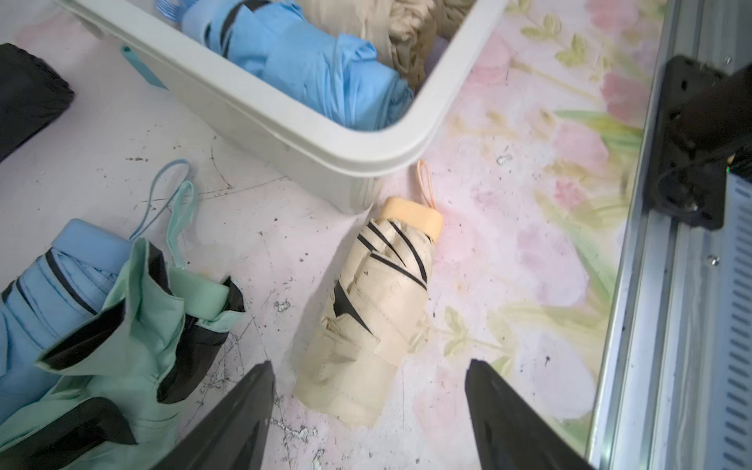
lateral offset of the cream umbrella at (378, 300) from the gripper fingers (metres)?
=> 0.005 m right
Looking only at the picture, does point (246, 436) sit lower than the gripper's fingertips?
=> yes
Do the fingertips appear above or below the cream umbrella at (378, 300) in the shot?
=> below
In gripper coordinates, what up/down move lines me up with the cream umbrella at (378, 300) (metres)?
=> 0.036 m down
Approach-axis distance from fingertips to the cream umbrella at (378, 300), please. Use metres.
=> 0.080 m
